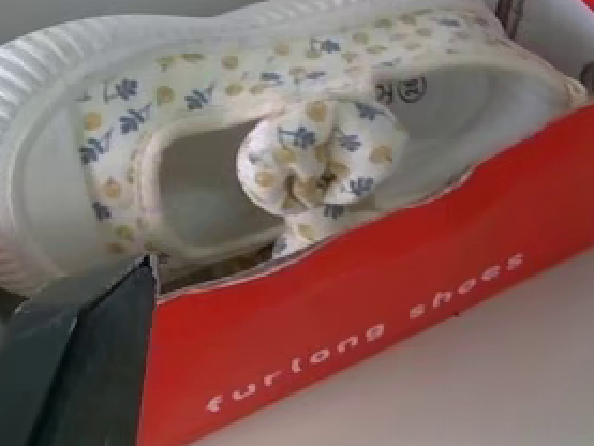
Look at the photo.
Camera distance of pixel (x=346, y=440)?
Roughly 9 in.
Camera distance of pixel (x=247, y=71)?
Roughly 9 in.
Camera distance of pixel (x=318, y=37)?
Roughly 9 in.
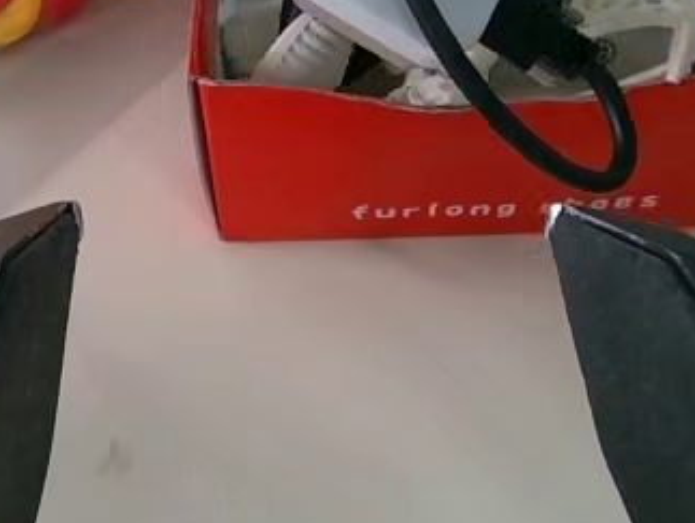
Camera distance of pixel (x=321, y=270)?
Roughly 11 in.
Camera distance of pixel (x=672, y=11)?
Roughly 10 in.
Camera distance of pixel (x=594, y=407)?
Roughly 4 in.
